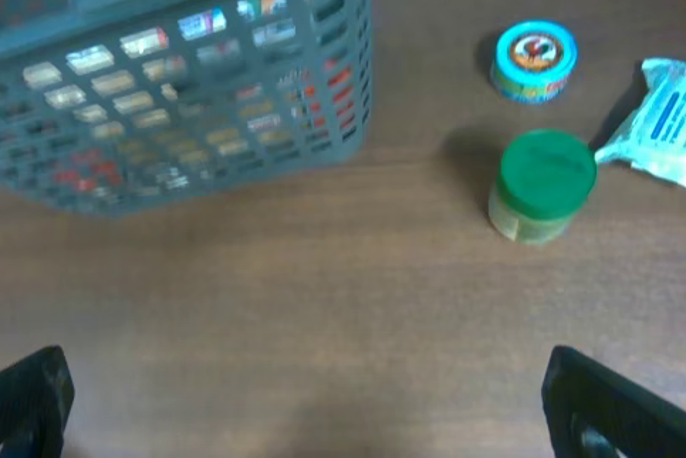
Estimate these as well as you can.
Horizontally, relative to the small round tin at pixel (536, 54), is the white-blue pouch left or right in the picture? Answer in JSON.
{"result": "right"}
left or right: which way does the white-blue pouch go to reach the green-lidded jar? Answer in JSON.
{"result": "left"}
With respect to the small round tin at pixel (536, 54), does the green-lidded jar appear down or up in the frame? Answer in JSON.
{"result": "down"}
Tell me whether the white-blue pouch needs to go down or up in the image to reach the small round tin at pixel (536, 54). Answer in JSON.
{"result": "up"}
